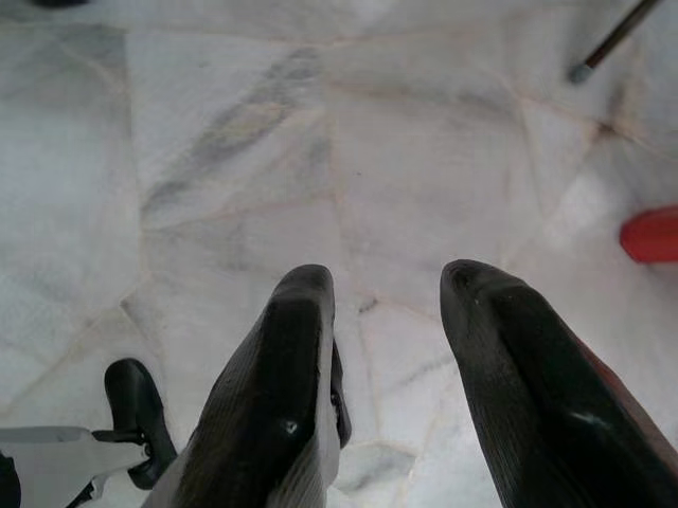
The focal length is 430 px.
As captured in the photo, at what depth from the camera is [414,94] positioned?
0.700m

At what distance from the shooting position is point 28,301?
0.683 metres

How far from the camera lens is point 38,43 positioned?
0.783 m

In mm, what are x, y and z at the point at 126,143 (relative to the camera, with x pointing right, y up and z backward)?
(-350, 178, -706)

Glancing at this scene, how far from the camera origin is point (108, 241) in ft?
2.246

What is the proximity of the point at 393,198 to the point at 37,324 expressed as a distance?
596 millimetres

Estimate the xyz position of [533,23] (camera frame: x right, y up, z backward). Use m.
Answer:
(0.332, 0.390, -0.730)

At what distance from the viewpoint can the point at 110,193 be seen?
69.5 centimetres

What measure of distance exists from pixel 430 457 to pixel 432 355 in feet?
0.486

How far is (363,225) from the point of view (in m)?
0.673

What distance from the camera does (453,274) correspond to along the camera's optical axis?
0.093 meters

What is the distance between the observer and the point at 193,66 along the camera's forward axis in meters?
0.717

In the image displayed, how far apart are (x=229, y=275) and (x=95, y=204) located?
252mm

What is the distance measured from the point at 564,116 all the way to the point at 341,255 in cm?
42.6

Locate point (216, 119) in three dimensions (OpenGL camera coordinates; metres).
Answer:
(-0.200, 0.217, -0.702)

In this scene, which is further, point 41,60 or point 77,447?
point 41,60

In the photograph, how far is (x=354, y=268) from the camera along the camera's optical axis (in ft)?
2.185

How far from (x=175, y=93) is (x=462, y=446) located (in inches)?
28.20

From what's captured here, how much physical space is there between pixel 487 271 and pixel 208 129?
69.2cm

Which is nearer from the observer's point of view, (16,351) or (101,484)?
(101,484)
